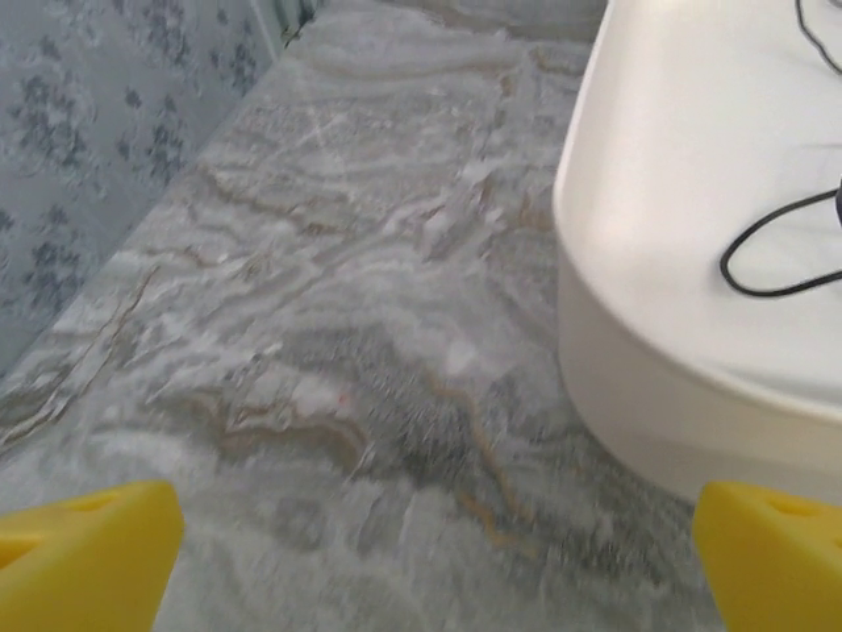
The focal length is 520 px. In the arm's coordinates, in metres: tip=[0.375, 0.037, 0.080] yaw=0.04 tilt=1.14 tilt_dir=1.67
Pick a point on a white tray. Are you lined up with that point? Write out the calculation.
White tray: at (705, 125)
Spot straight below the gripper: (461, 589)
Error right in the image ≈ 0.124 m
Error up in the image ≈ 0.193 m
Image right, in the arm's axes = (cos(yaw), sin(yaw)) = (cos(0.04), sin(0.04)) = (0.999, 0.040)
Image up, in the arm's axes = (-sin(yaw), cos(yaw)) = (-0.040, 0.999)
Move = error right * image right + error up * image up = 0.124 * (0.999, 0.040) + 0.193 * (-0.040, 0.999) = (0.116, 0.198) m
New position = tip + move = (0.375, 0.037) + (0.116, 0.198) = (0.491, 0.235) m
Length of the move = sqrt(0.116^2 + 0.198^2) = 0.229 m
Lined up (within 0.02 m)? 0.229 >= 0.02, so no
